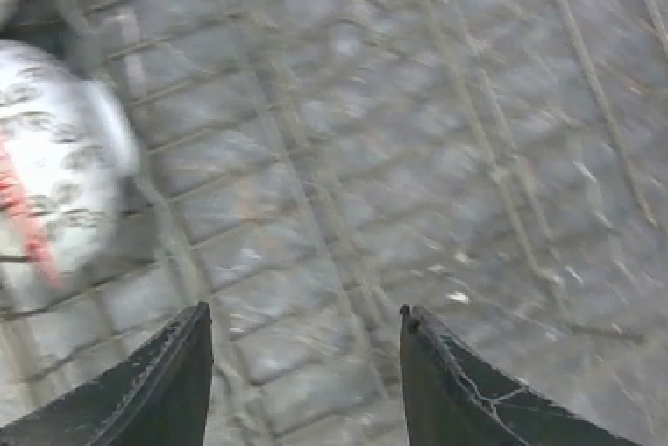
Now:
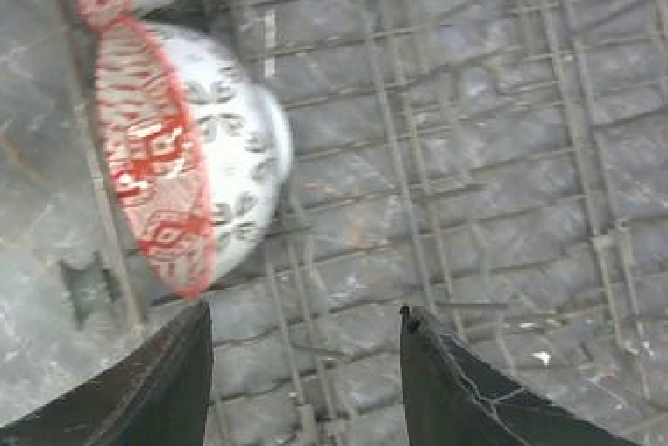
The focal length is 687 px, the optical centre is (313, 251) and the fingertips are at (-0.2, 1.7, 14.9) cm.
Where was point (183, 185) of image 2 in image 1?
[1, 184]
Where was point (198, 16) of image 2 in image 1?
[56, 26]
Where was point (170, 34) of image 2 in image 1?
out of view
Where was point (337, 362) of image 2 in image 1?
[244, 332]
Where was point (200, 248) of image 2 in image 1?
[38, 241]
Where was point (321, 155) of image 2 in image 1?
[196, 136]
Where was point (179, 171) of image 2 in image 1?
out of view
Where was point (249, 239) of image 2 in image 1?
[88, 225]
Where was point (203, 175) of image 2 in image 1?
[12, 171]
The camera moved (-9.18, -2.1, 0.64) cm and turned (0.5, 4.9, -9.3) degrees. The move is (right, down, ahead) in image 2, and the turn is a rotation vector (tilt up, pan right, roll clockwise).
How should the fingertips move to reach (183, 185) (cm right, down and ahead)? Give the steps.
Same point in image 1: (1, 184)
Lens distortion: small
Without the rotation = (1, 184) rotated by (-0.5, -4.9, 9.3) degrees = (-57, 131)
Shift in x = -57 - 183 = -240 px
Pixels from centre = -57 - 313 = -370 px
Depth = (focal length · move right - pixels from centre · move ahead) / shift = (687 · (-9.18) - (-370) · 0.64) / (-240) = (-6306.66 - (-236.8)) / (-240) = -6069.86 / (-240) = 25.3 cm
Right of the camera = (x - centre x) · depth / focal length = (183 - 313) · 25.3 / 687 = -4.8 cm
Down from the camera = (y - centre y) · depth / focal length = (185 - 251) · 25.3 / 687 = -2.4 cm
Offset = (right, down, depth) - fingertips = (-4.8, -2.4, 25.3) - (-0.2, 1.7, 14.9) = (-4.6, -4.1, 10.4) cm
Between the fingers? no
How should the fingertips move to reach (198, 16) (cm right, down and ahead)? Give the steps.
Same point in image 1: (56, 26)
Lens distortion: small
Without the rotation = (56, 26) rotated by (-0.5, -4.9, 9.3) degrees = (29, -20)
Shift in x = 29 - 198 = -169 px
Pixels from centre = 29 - 313 = -284 px
Depth = (focal length · move right - pixels from centre · move ahead) / shift = (687 · (-9.18) - (-284) · 0.64) / (-169) = (-6306.66 - (-181.76)) / (-169) = -6124.9 / (-169) = 36.2 cm
Right of the camera = (x - centre x) · depth / focal length = (198 - 313) · 36.2 / 687 = -6.1 cm
Down from the camera = (y - centre y) · depth / focal length = (16 - 251) · 36.2 / 687 = -12.4 cm
Offset = (right, down, depth) - fingertips = (-6.1, -12.4, 36.2) - (-0.2, 1.7, 14.9) = (-5.9, -14.1, 21.3) cm
Between the fingers? no
